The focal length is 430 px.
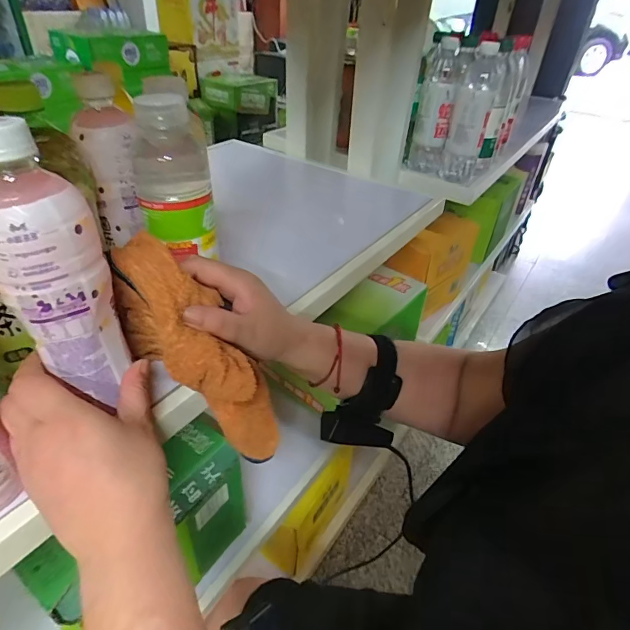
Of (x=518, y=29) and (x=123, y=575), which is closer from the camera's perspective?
(x=123, y=575)

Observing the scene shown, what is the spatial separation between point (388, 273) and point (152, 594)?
0.679 m

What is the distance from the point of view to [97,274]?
0.269 m

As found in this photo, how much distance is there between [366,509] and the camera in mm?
1128

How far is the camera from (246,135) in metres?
2.071

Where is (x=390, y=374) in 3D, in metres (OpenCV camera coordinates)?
(0.073, 0.056, 0.413)

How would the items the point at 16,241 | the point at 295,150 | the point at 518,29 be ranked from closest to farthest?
the point at 16,241 → the point at 518,29 → the point at 295,150

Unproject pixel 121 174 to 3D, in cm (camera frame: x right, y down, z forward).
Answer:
(-17.1, -12.4, 38.2)

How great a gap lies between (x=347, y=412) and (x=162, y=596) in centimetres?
21.9

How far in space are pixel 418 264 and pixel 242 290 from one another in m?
0.678

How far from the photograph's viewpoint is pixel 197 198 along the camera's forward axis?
1.210ft

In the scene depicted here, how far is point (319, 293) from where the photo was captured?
50.5cm

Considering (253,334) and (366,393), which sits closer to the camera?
(253,334)

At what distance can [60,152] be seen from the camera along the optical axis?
13.37 inches

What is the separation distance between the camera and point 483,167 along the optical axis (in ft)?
2.817

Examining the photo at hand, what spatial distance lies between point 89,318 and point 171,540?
144 mm

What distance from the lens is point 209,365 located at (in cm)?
30.8

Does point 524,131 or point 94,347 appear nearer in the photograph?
point 94,347

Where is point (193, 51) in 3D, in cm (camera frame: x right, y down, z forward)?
(-51.2, -111.2, 182.7)

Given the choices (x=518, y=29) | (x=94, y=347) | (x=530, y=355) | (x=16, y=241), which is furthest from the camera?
(x=518, y=29)

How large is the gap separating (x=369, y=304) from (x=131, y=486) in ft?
1.805

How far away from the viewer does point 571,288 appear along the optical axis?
2.391 meters

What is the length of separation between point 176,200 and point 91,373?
156mm
